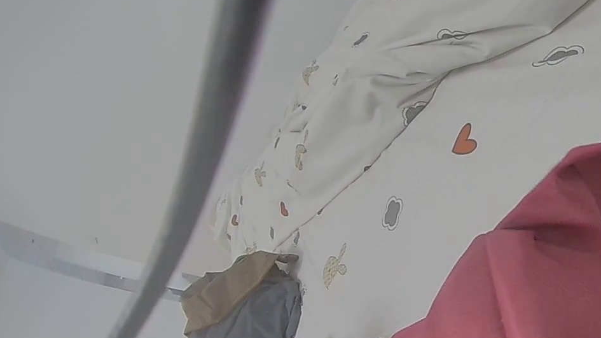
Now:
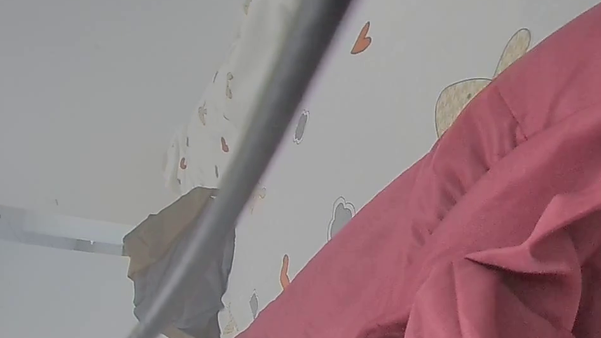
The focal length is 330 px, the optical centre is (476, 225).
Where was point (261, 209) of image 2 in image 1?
[340, 285]
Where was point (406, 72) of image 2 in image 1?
[527, 186]
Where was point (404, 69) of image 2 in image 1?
[524, 182]
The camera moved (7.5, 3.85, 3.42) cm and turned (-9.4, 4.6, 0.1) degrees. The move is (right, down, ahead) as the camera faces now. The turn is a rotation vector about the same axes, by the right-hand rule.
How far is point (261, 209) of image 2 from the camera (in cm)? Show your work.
Match in image 1: (340, 285)
Lens distortion: too large to triangulate
Depth ≈ 44.9 cm
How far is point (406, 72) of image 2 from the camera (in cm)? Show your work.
Match in image 1: (527, 186)
Lens distortion: too large to triangulate
Depth ≈ 23.8 cm
